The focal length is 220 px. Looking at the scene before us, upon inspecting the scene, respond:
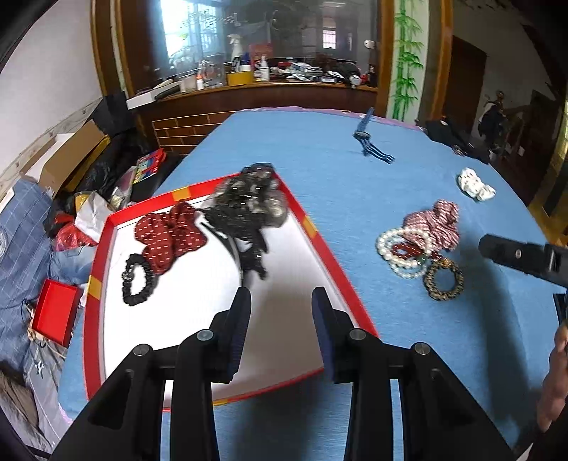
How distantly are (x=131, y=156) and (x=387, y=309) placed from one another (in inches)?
46.97

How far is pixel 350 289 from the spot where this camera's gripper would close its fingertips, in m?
0.08

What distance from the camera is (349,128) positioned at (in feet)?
1.67

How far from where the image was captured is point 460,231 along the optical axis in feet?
0.84

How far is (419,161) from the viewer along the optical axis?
403mm

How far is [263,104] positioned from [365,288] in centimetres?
80.1

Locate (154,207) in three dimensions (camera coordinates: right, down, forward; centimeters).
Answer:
(-18.5, -4.3, 27.6)

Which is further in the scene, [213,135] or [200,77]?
[200,77]

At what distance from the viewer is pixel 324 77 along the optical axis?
2.165 ft

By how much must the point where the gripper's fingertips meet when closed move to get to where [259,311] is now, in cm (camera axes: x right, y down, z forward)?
(-2.1, 3.3, 6.0)

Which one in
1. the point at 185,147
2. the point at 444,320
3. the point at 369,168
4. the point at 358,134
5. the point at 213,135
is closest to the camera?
the point at 444,320

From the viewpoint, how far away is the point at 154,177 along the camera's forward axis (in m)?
0.83

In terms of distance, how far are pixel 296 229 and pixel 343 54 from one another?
900mm

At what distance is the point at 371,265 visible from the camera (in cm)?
22.8

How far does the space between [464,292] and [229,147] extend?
19.50 inches

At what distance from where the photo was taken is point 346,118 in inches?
22.41

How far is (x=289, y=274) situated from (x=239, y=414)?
14.3 centimetres

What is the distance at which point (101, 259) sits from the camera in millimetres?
207

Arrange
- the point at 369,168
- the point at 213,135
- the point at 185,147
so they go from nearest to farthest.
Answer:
the point at 369,168
the point at 213,135
the point at 185,147

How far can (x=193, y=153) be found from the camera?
437 millimetres

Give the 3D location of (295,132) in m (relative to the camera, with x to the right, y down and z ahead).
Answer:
(0.032, -0.254, 0.483)

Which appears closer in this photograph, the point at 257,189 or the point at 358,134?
the point at 257,189

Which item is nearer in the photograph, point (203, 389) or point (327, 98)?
point (203, 389)

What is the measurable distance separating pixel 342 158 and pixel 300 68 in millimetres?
602

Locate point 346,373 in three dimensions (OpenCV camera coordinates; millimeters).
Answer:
(23, 48, 64)

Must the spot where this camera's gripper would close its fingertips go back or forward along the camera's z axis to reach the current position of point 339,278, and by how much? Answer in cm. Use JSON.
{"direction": "forward", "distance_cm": 6.4}

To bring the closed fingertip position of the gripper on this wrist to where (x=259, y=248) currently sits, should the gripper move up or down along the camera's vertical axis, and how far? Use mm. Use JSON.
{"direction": "up", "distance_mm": 25}
